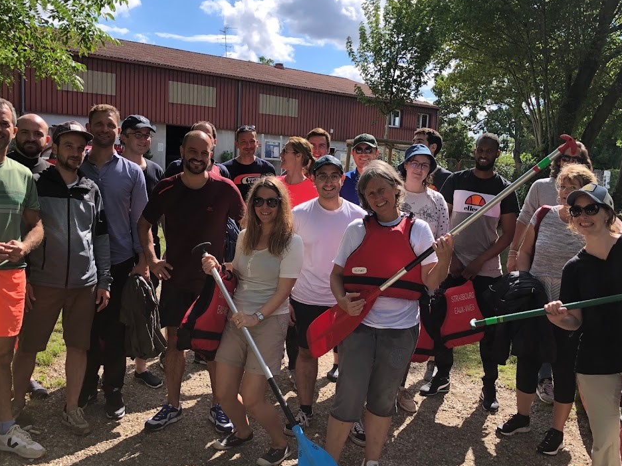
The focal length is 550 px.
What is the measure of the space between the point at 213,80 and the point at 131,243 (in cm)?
2720

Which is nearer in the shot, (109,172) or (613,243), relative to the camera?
(613,243)

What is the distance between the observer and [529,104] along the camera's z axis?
689 inches

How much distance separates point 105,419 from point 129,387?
2.12 feet

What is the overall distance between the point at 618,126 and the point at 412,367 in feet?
58.7

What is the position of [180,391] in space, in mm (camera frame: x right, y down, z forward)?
(-1069, 1303, 4507)

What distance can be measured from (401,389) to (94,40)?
6276 mm

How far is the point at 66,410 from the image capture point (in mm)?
4093

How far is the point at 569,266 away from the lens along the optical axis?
304 cm

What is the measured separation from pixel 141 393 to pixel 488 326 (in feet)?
9.98

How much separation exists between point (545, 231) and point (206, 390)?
3.16 metres

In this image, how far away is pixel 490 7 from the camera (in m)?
13.0

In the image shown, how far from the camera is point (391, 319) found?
3261 mm

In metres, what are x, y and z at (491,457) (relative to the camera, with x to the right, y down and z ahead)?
(1.33, 1.65, 3.93)

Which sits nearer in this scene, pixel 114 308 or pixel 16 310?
pixel 16 310

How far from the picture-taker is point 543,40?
1355 cm

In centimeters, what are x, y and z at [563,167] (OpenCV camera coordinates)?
(177, -46, 382)

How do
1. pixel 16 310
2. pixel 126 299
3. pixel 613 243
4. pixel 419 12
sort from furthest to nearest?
pixel 419 12 > pixel 126 299 > pixel 16 310 > pixel 613 243

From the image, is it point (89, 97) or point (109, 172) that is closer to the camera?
point (109, 172)

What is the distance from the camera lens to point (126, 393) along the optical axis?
4805 mm

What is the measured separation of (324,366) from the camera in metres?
5.68

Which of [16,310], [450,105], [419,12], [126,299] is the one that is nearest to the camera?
[16,310]

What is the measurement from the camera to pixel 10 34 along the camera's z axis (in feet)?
21.5
